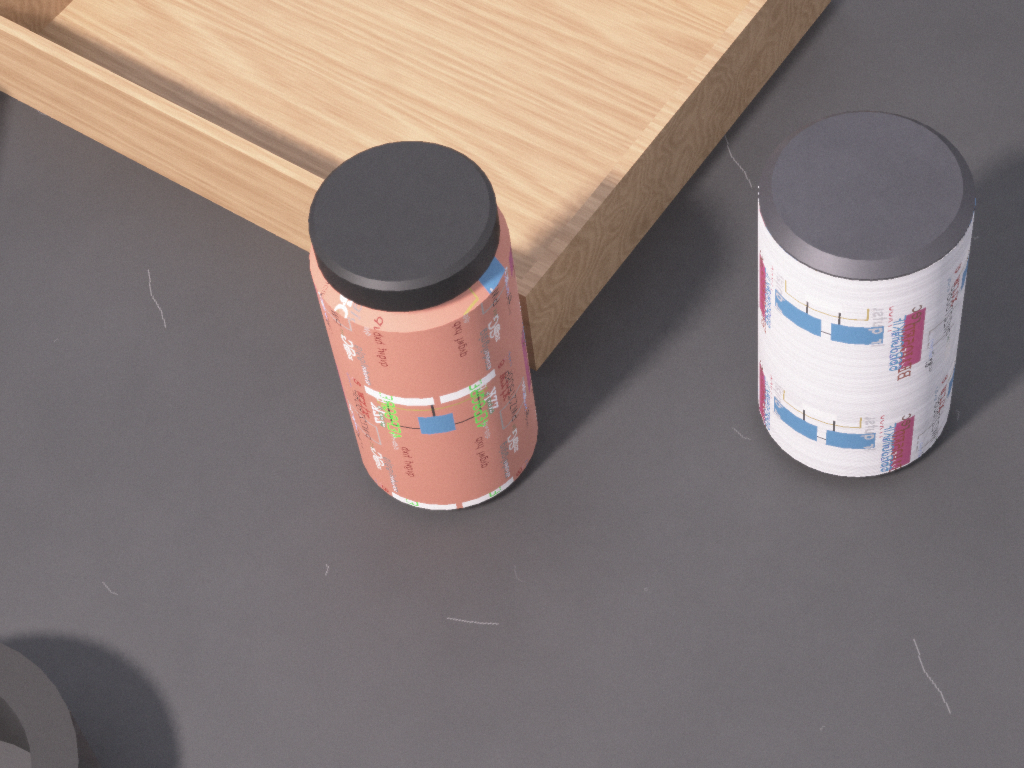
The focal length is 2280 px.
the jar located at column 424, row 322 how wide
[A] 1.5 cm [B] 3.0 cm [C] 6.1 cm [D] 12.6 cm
[C] 6.1 cm

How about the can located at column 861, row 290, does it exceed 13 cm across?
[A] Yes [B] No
[B] No

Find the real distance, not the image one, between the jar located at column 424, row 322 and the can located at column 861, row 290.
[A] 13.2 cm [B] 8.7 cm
[A] 13.2 cm

